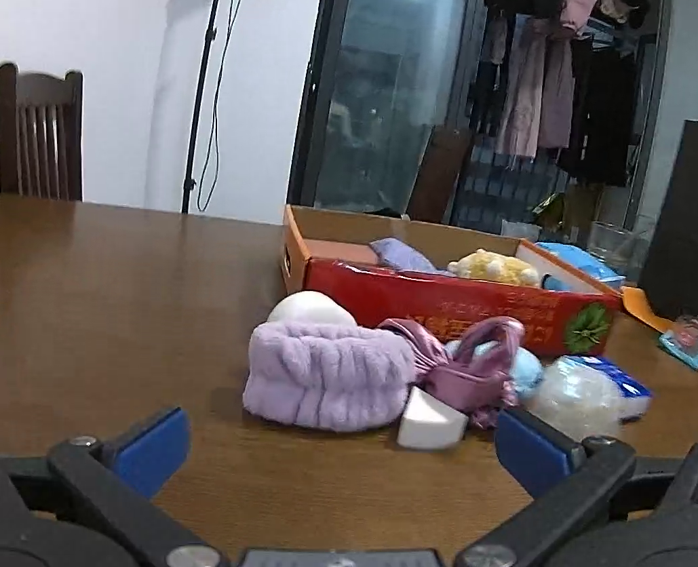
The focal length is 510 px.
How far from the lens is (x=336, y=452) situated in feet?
0.919

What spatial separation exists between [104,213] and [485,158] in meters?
3.266

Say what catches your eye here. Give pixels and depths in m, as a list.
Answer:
- red box (455, 302): 0.392 m
- purple headband (325, 372): 0.286 m

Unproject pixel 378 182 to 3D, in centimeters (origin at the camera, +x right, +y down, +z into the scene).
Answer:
(13.0, -44.8, 222.6)

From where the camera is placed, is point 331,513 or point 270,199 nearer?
point 331,513

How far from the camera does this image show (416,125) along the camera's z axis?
2142mm

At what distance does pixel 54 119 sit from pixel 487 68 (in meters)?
2.920

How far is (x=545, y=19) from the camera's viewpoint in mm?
2448

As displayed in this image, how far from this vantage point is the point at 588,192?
349.9cm

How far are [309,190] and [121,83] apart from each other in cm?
91.1

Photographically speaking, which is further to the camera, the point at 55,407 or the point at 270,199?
the point at 270,199

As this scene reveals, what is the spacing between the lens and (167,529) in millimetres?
64

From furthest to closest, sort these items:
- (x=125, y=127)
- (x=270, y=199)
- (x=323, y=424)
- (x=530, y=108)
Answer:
(x=530, y=108) > (x=270, y=199) > (x=125, y=127) > (x=323, y=424)

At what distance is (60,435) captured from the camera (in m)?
0.238

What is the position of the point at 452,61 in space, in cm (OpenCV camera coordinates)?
(45.0, -96.3, 202.0)

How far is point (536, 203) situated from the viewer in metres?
3.742

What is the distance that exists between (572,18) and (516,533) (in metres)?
2.897

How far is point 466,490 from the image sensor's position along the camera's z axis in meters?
0.262
